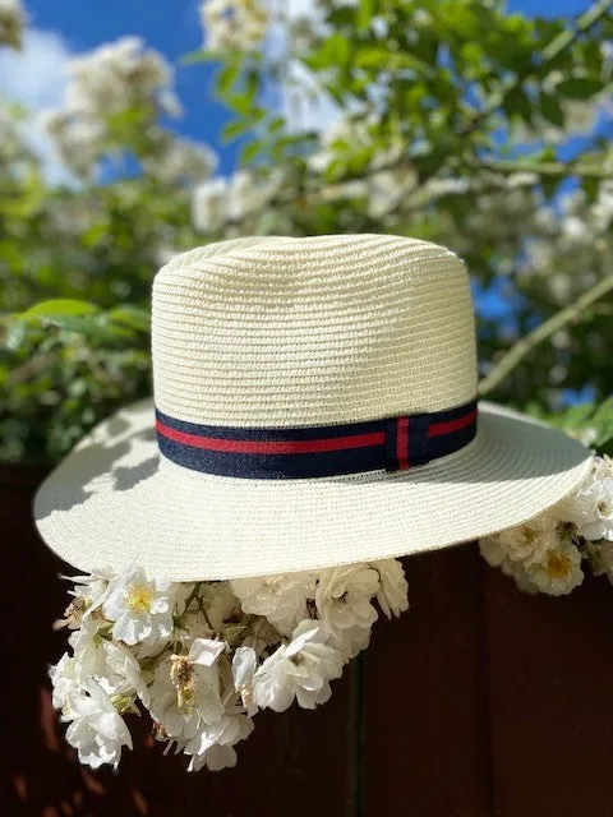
In this picture, how far from the camera is the hat band at 317,446?
28.0 inches

Camera-to-pixel 120,615 range?
25.6 inches

What depth does the camera see the hat crown at 313,332 at?
27.9 inches

what is distance of the straw fedora hat at 303,419 to the camera
28.0 inches

Say the depth of the straw hat brim at 291,512.
27.6 inches

what is distance of pixel 222,544 to the camera
27.3 inches

How far is the hat band at 317,446 away from the straw hat brim at 291,512?
1.6 inches

What's the range from the camera to pixel 219,307?
28.5 inches

